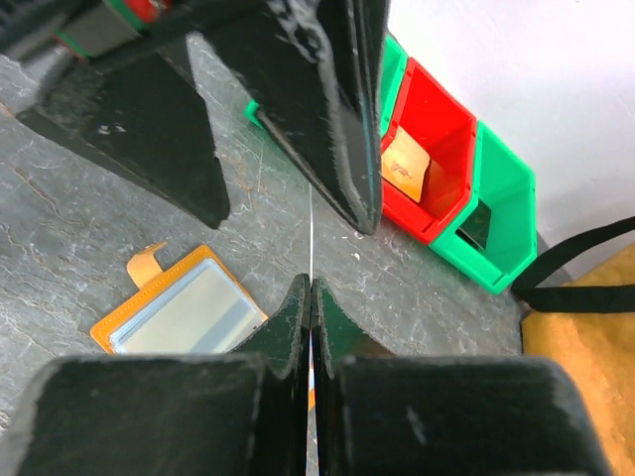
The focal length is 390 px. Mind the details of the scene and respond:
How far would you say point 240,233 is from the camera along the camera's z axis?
1.122 feet

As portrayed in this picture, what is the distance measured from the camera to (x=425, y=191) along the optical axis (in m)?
0.478

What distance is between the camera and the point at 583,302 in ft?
1.476

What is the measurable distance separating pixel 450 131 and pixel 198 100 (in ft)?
1.361

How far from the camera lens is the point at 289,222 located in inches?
14.73

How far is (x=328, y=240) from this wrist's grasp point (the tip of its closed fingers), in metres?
0.246

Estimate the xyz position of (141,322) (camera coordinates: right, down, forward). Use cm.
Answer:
(-12.1, 5.8, 26.9)

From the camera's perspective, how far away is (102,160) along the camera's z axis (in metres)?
0.133

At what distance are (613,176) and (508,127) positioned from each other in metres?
0.168

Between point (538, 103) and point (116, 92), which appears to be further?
point (538, 103)

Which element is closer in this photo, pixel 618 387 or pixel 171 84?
pixel 171 84

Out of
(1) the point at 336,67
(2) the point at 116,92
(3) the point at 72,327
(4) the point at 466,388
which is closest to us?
(4) the point at 466,388

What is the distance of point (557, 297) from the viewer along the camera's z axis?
1.569 ft

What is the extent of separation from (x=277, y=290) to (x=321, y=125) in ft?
0.874

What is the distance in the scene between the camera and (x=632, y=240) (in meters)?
0.530

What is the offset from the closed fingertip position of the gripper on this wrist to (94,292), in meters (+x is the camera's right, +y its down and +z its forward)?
(-0.150, 0.019, 0.116)

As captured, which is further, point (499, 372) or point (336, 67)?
point (336, 67)

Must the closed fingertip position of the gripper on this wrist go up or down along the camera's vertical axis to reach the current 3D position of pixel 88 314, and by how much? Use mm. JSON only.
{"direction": "down", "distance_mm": 33}

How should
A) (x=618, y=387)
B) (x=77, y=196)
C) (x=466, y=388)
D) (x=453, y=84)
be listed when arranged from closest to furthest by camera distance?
(x=466, y=388), (x=77, y=196), (x=618, y=387), (x=453, y=84)

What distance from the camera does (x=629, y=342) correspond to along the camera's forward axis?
424 mm

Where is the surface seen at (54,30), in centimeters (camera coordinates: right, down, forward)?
(-5.7, -4.6, 8.4)

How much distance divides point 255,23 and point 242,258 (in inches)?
10.90

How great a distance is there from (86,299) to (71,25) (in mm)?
225

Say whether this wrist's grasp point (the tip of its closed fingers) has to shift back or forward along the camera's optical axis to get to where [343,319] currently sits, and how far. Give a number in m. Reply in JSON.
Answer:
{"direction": "back", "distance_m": 0.049}

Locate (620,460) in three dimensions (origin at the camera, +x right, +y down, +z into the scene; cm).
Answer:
(32.7, 23.7, 41.4)

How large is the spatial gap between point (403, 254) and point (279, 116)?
0.379 meters

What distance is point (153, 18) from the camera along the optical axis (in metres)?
0.075
